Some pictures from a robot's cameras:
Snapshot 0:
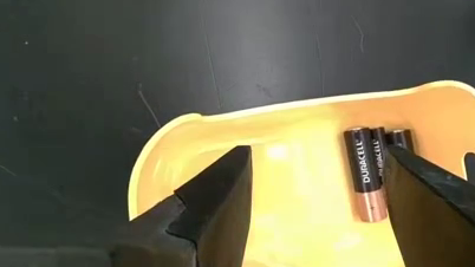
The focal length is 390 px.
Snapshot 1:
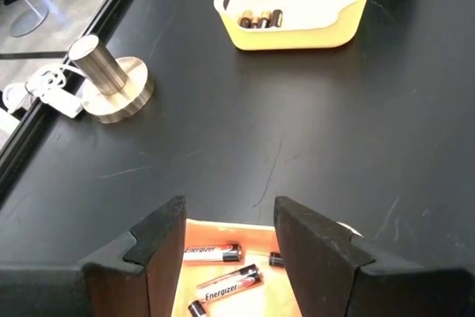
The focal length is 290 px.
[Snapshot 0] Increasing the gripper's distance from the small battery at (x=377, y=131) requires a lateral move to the left.
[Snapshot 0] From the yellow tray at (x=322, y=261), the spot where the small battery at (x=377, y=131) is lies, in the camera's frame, 1 in right, 3 in up and 0 in forward.
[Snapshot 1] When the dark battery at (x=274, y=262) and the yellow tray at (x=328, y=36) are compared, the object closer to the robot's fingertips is the dark battery.
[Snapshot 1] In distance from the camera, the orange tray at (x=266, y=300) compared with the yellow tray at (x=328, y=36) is closer.
